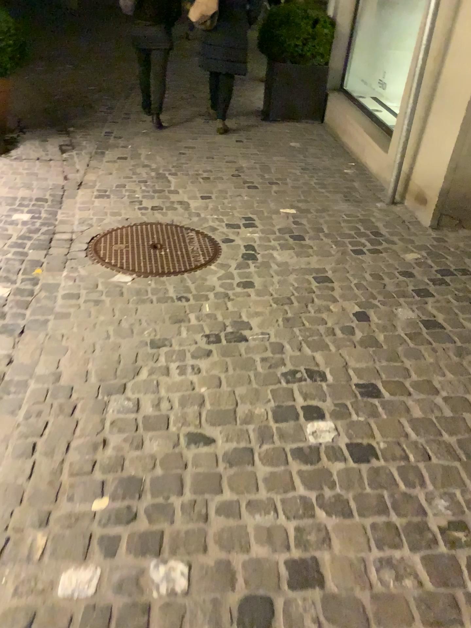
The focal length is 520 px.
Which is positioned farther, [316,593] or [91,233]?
[91,233]

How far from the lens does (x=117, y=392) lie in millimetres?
1838

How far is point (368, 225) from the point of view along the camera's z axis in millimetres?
3340

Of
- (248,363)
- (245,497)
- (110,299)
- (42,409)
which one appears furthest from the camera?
(110,299)

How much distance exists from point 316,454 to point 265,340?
2.04 ft

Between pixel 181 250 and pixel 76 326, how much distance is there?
35.0 inches

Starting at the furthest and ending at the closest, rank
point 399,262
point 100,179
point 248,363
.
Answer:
point 100,179 > point 399,262 > point 248,363

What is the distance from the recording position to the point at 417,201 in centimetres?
341

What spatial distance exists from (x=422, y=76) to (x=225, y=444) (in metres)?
2.81

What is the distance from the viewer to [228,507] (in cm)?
143

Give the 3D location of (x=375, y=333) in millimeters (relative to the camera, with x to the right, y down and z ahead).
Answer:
(601, 113, 2207)

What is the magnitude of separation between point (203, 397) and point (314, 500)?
1.78ft

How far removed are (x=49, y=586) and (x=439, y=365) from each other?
5.06 ft

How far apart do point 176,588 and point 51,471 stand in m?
0.53

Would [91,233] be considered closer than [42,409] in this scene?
No

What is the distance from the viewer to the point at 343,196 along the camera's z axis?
383 centimetres

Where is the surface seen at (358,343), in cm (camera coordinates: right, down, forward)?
(51, 15, 214)

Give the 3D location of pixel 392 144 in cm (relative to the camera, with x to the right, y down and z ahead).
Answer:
(108, -111, 355)

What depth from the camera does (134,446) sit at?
1.62 metres

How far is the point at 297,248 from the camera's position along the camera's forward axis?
299 centimetres

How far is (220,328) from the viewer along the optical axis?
7.23ft

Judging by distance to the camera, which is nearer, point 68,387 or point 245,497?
point 245,497

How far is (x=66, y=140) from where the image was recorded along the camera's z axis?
4715 millimetres
